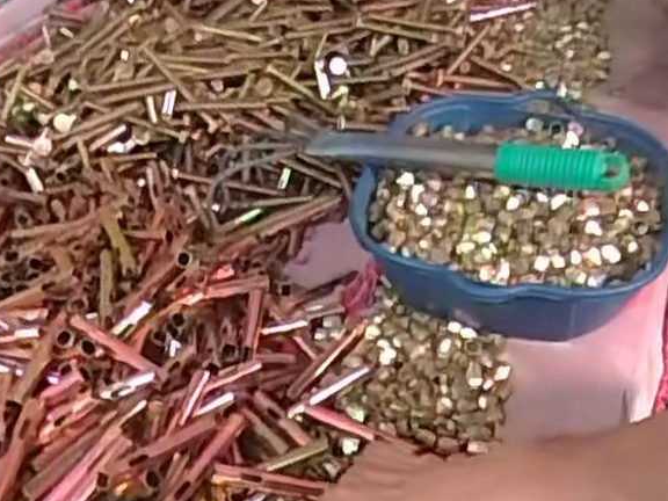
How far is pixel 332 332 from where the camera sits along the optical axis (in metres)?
0.636

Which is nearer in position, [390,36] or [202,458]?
[202,458]

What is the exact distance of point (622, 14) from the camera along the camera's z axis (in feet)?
3.359

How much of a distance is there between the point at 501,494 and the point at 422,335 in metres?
0.218

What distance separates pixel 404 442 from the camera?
52.7 centimetres

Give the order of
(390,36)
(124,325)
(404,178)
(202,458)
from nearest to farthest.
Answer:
(202,458) < (124,325) < (404,178) < (390,36)

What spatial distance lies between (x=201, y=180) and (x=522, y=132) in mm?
291

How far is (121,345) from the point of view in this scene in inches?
21.49

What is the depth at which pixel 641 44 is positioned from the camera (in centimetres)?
95.2

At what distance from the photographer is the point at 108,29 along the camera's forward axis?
978 mm

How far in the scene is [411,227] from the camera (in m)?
0.618

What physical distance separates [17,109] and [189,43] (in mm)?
186

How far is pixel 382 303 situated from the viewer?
2.185ft

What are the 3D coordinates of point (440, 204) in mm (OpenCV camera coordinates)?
(78, -34, 622)

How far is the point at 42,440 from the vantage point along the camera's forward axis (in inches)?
19.80

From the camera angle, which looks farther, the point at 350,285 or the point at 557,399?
the point at 350,285

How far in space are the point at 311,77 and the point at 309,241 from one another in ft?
0.746

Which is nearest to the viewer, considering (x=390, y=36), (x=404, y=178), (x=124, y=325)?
(x=124, y=325)

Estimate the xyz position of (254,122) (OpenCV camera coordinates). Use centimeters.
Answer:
(-7.4, -12.0, 80.1)

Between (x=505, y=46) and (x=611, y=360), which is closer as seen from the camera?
(x=611, y=360)

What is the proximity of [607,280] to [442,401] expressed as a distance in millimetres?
144

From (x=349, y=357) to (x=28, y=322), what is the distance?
8.67 inches

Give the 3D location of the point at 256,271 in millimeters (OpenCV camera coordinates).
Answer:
(-59, 17, 647)
